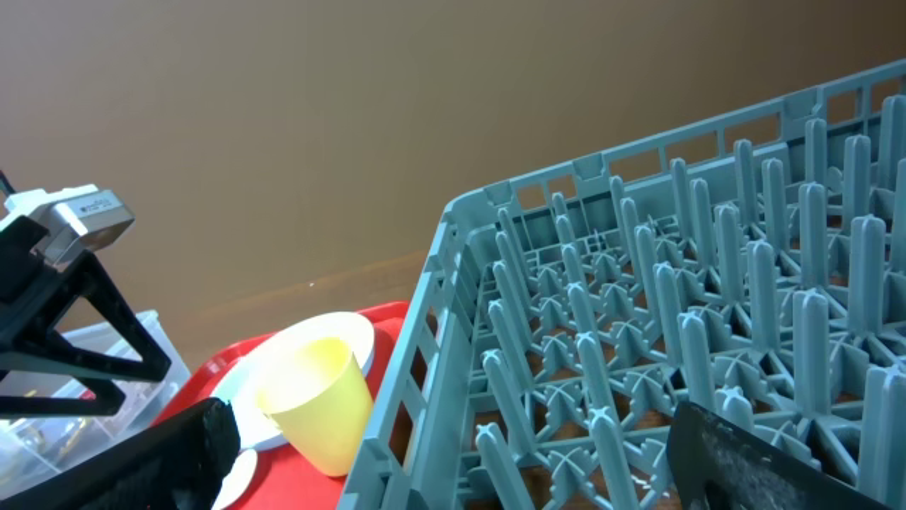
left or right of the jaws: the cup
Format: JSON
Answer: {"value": "left"}
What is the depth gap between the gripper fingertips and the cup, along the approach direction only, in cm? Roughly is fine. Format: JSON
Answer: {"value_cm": 16}
